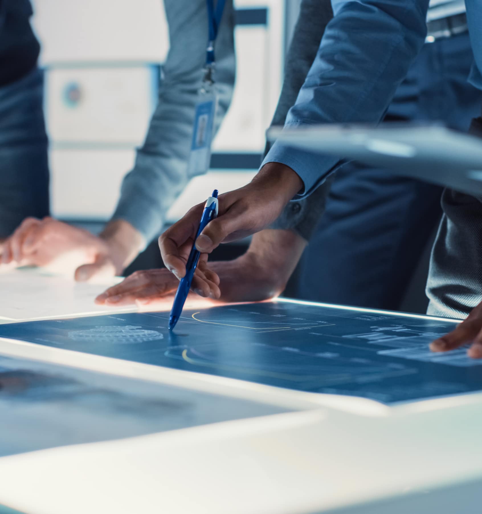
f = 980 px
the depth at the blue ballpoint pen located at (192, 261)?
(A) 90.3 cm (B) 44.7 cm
(A) 90.3 cm
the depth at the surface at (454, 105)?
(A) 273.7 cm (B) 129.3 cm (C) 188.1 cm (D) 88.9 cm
(B) 129.3 cm
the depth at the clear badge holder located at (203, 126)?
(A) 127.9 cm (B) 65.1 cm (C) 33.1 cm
(A) 127.9 cm
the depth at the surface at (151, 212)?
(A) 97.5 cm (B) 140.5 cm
(B) 140.5 cm
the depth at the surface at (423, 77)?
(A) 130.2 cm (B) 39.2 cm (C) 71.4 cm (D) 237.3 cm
(A) 130.2 cm
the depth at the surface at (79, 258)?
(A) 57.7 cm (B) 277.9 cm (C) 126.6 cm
(C) 126.6 cm
